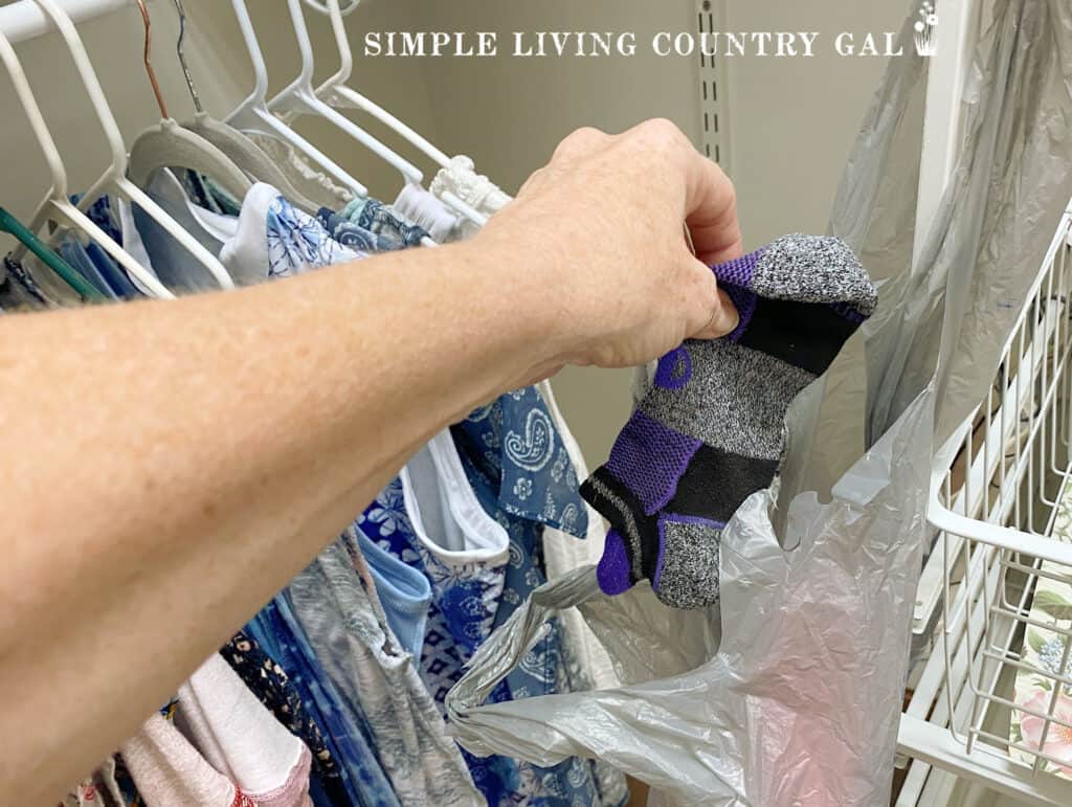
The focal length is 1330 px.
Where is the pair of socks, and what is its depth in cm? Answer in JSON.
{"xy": [722, 418], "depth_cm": 56.0}
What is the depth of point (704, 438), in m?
0.558
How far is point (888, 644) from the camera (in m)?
0.566
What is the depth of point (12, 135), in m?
0.714
